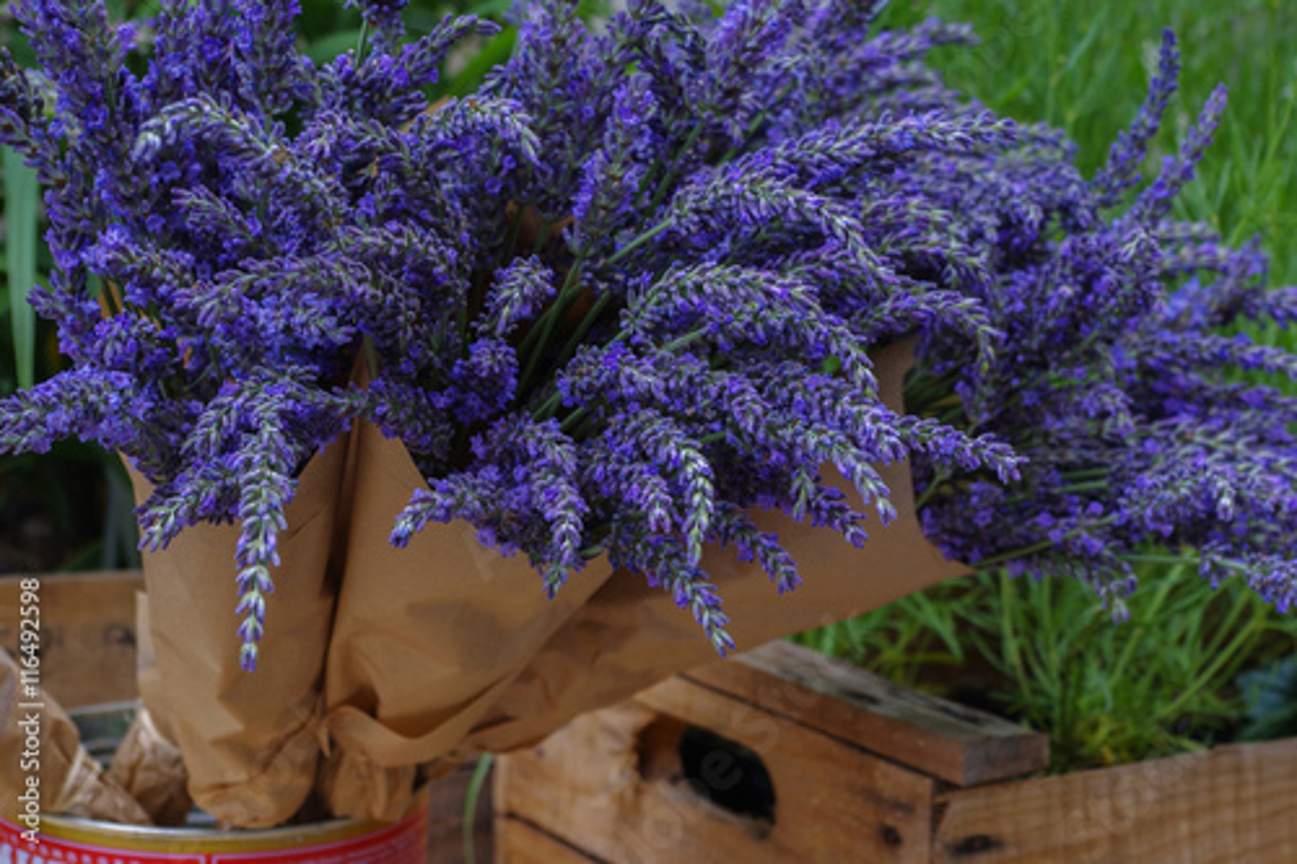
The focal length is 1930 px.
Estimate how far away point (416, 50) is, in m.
0.632
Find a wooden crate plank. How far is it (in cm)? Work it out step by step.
Position in the image: (880, 714)
Edge pixels: (688, 673), (1046, 766)
Size in the image = sqrt((1046 - 688)^2 + (766 - 673)^2) = 370 px
True size ≈ 16.0 cm
Depth = focal length * true size / size in the image = 1930 * 16.0 / 370 = 83.5 cm
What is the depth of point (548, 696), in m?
0.754
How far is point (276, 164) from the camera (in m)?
0.581
